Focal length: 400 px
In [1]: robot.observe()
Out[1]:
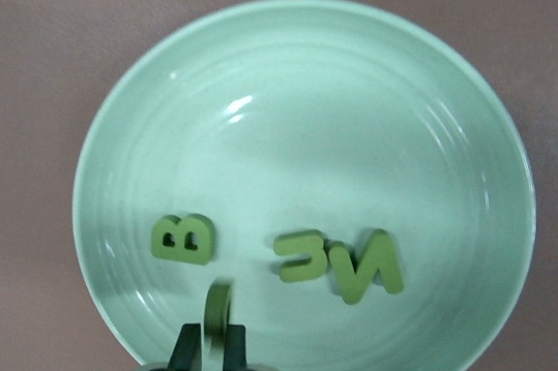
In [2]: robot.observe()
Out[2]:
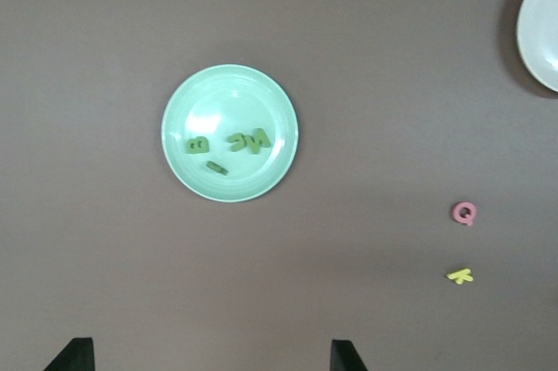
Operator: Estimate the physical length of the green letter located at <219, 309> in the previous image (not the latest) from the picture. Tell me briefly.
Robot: Looks like 2.6 cm.
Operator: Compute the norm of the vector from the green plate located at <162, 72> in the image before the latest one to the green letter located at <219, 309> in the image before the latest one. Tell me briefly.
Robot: Roughly 10.2 cm in a straight line.
